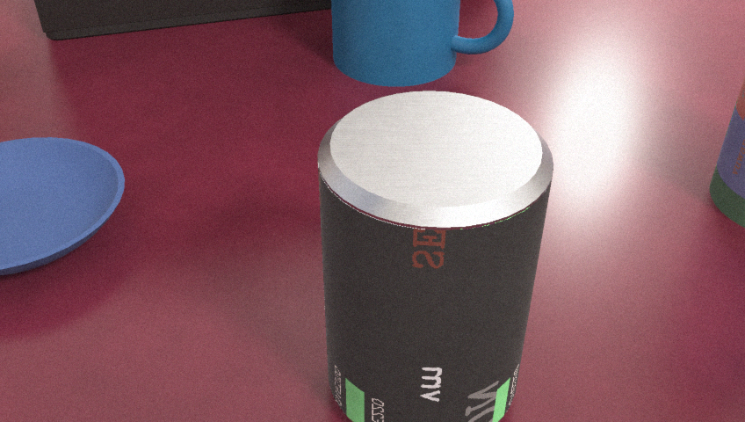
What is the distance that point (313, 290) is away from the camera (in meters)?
0.36

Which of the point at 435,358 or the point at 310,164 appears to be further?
the point at 310,164

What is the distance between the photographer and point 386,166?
23.9 cm

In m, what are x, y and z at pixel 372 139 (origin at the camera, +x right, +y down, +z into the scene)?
(0.000, -0.023, 0.251)

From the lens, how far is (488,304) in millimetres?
246

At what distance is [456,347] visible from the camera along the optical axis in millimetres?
254

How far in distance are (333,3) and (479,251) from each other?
309 millimetres

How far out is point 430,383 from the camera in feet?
0.86

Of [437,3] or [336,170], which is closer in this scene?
[336,170]

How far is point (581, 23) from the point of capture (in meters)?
0.58

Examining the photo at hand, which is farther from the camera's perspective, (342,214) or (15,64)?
(15,64)

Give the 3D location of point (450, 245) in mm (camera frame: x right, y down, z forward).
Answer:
(22, 10, 227)

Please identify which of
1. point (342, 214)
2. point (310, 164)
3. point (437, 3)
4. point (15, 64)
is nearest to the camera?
point (342, 214)

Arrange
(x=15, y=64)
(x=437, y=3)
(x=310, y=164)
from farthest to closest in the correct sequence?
(x=15, y=64)
(x=437, y=3)
(x=310, y=164)

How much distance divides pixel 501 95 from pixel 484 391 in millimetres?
261

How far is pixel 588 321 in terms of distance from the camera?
341 mm

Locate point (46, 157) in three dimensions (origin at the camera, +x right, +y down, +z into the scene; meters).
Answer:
(-0.169, -0.028, 0.414)

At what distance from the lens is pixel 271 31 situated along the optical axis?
566 millimetres

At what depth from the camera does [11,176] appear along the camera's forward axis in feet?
1.35

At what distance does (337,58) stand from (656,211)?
224mm

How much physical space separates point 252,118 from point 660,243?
0.24 m

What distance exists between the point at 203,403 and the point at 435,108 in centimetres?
14.4

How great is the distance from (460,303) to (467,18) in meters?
0.38
